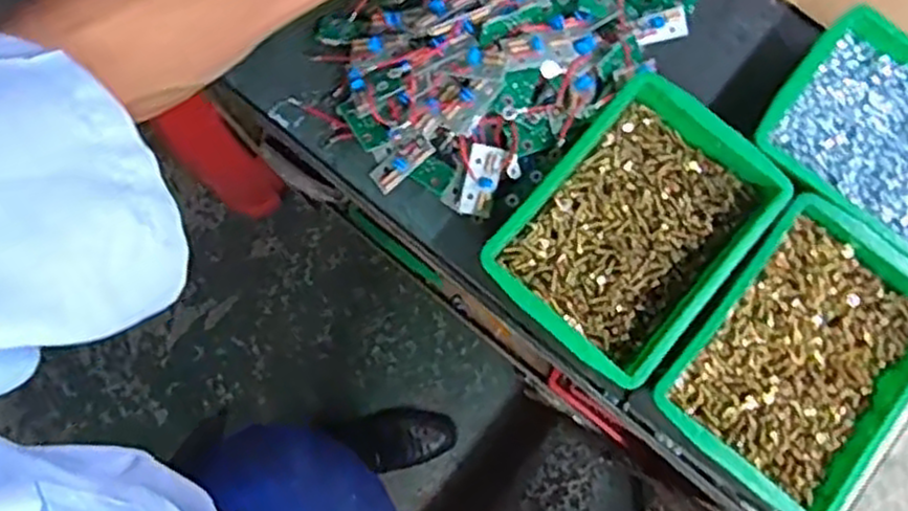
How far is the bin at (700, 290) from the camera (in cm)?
71.3
